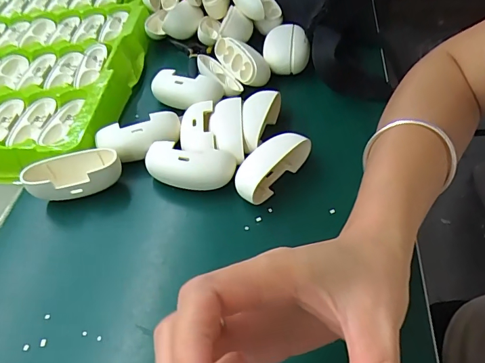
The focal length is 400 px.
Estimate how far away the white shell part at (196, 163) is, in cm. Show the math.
Endpoints: (144, 159), (233, 175)
True span ≈ 6.9 cm
Span in the image = √((233 - 144)² + (175 - 159)²) = 90 px
Depth = focal length · true span / span in the image = 400 · 6.9 / 90 = 30.7 cm
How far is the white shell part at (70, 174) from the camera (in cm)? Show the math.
Endpoints: (23, 186), (121, 164)
True span ≈ 7.7 cm
Span in the image = √((121 - 23)² + (186 - 164)²) = 100 px
Depth = focal length · true span / span in the image = 400 · 7.7 / 100 = 30.8 cm
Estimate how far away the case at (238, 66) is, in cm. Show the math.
Endpoints: (216, 41), (267, 83)
True span ≈ 6.2 cm
Span in the image = √((267 - 216)² + (83 - 41)²) = 66 px
Depth = focal length · true span / span in the image = 400 · 6.2 / 66 = 37.6 cm
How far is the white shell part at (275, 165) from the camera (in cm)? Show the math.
Endpoints: (241, 197), (303, 136)
True span ≈ 6.7 cm
Span in the image = √((303 - 241)² + (197 - 136)²) = 87 px
Depth = focal length · true span / span in the image = 400 · 6.7 / 87 = 30.8 cm
